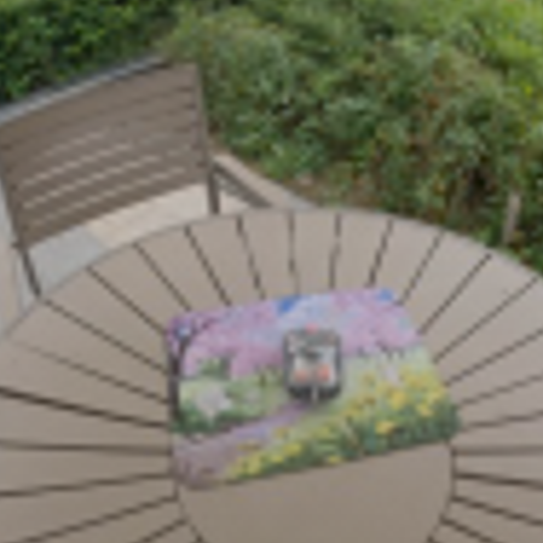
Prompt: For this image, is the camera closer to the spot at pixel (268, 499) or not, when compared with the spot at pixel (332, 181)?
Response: yes

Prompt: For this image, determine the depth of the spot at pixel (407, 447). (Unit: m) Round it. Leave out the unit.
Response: 0.4

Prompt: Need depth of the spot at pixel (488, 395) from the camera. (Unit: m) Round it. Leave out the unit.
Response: 0.5

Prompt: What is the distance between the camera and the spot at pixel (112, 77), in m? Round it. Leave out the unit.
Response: 3.2

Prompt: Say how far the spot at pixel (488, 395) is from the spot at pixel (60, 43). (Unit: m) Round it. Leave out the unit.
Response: 3.6

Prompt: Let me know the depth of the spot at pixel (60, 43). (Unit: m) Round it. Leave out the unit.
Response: 3.0

